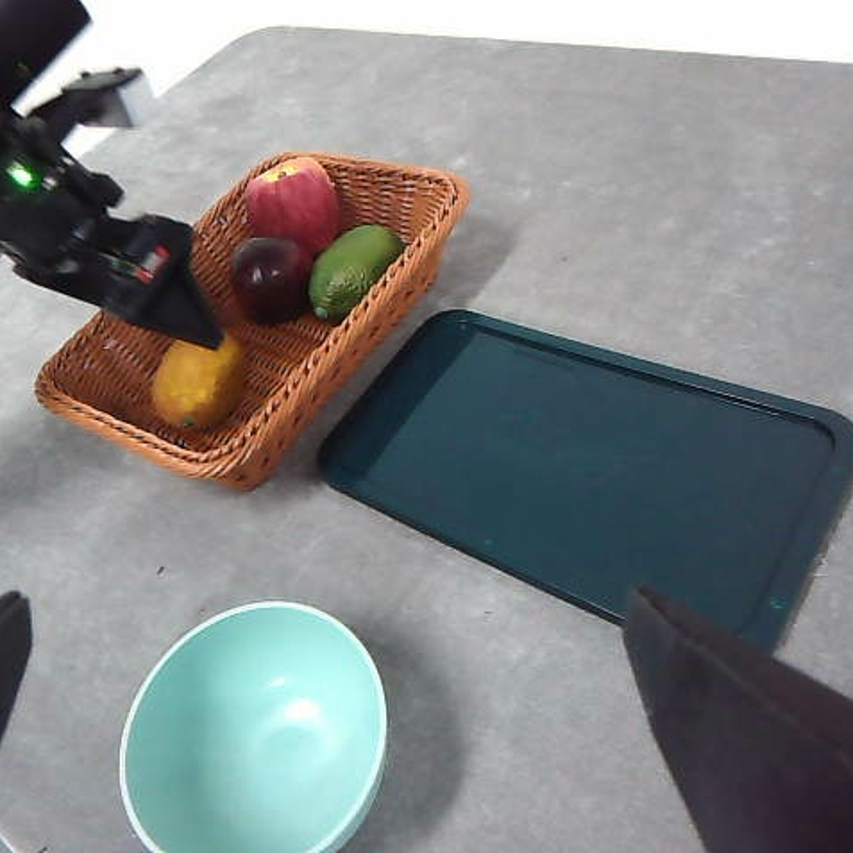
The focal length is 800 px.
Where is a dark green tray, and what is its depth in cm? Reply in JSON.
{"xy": [583, 469], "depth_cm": 45.0}
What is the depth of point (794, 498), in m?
0.407
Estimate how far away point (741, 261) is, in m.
0.527
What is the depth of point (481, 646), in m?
0.404
